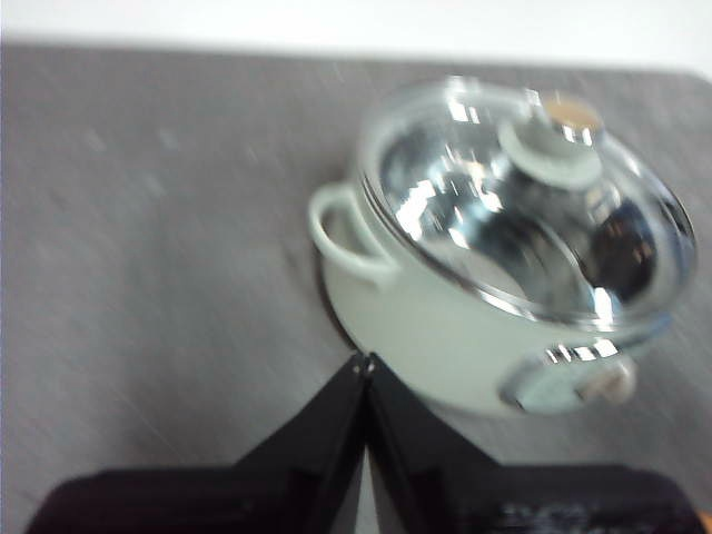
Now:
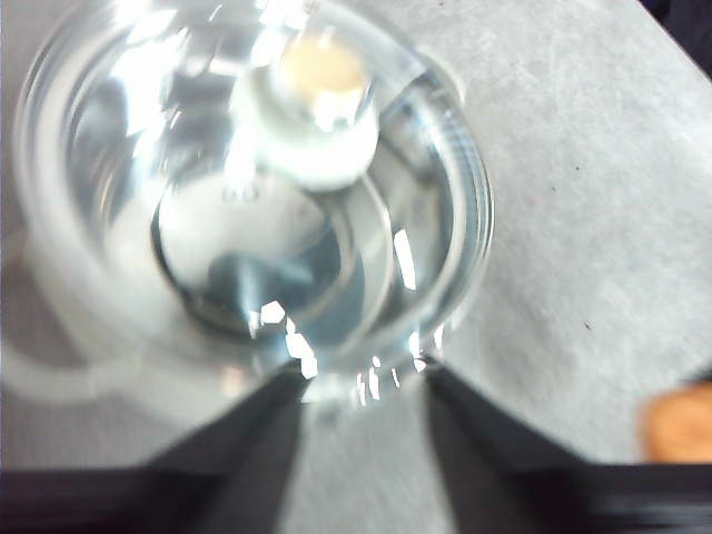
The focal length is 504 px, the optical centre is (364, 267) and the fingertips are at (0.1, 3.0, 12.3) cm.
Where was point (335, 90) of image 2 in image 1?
[576, 122]
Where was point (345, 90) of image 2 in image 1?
[584, 122]
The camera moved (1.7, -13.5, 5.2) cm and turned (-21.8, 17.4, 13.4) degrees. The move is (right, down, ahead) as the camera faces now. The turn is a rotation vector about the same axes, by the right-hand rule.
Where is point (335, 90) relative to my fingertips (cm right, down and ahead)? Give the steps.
Same point in image 1: (576, 122)
Lens distortion: small
Corrected for the turn = (576, 122) rotated by (21.8, -17.4, -13.4) degrees = (370, -140)
Shift in y = -140 - 90 = -230 px
Pixels from centre = -140 - 267 = -407 px
Depth = (focal length · move down - pixels from centre · move ahead) / shift = (504 · (-13.5) - (-407) · 5.2) / (-230) = (-6804 - (-2116.4)) / (-230) = -4687.6 / (-230) = 20.4 cm
Right of the camera = (x - centre x) · depth / focal length = (335 - 364) · 20.4 / 504 = -1.2 cm
Down from the camera = (y - centre y) · depth / focal length = (90 - 267) · 20.4 / 504 = -7.2 cm
From the fingertips = (right, down, depth) - fingertips = (-1.2, -7.2, 20.4) - (0.1, 3.0, 12.3) = (-1.3, -10.2, 8.1) cm
Between the fingers? no
